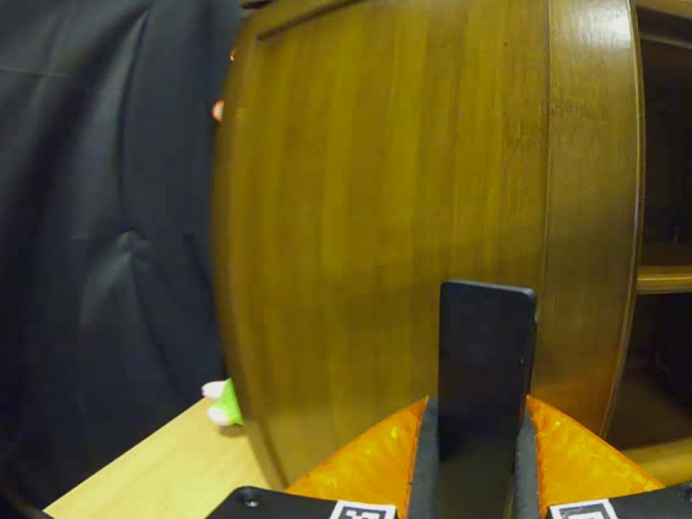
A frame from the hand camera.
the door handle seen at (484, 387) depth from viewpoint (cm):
12.5
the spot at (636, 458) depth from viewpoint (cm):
32.5
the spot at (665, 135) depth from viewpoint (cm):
46.1
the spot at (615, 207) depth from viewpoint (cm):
11.8
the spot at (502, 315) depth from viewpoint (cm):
12.0
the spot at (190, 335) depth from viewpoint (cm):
95.0
